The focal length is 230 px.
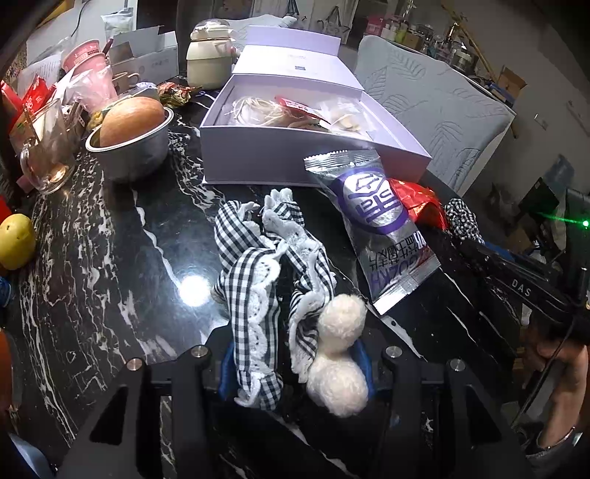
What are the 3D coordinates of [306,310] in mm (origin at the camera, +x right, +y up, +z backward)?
(5, -24, -87)

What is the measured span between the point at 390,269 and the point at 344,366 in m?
0.084

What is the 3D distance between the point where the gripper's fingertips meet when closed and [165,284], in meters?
0.087

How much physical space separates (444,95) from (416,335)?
0.592 metres

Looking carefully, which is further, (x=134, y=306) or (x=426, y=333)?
(x=426, y=333)

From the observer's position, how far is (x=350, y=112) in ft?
0.967

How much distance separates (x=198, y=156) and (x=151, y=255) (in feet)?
0.427

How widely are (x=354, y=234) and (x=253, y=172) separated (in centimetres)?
10.2

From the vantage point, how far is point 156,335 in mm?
113

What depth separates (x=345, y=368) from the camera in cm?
7.6

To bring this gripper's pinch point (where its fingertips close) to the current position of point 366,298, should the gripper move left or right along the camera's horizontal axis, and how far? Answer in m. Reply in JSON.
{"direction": "right", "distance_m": 0.052}

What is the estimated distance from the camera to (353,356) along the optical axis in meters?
0.083

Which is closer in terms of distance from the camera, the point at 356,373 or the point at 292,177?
the point at 356,373

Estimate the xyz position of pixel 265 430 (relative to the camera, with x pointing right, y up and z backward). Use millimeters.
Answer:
(-16, -100, -94)

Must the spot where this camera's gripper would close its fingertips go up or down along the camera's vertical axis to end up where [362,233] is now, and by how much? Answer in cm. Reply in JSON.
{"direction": "up", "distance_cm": 4.6}

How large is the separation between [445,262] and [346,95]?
309 mm

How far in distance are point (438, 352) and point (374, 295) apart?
73 mm

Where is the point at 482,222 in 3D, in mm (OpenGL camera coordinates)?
(283, 40, -250)

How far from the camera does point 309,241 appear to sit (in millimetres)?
105

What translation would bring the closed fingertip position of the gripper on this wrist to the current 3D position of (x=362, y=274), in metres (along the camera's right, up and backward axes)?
(0.052, 0.016, -0.033)

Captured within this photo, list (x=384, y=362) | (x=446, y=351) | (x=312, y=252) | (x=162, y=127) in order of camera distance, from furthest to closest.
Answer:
1. (x=162, y=127)
2. (x=446, y=351)
3. (x=312, y=252)
4. (x=384, y=362)

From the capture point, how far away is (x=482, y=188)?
1.721 m

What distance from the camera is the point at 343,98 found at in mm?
318

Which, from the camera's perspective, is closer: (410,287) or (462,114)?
(410,287)

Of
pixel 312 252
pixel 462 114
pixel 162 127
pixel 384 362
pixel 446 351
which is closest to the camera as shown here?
pixel 384 362

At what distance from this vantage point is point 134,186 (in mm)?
180

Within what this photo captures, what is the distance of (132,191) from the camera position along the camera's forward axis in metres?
0.176
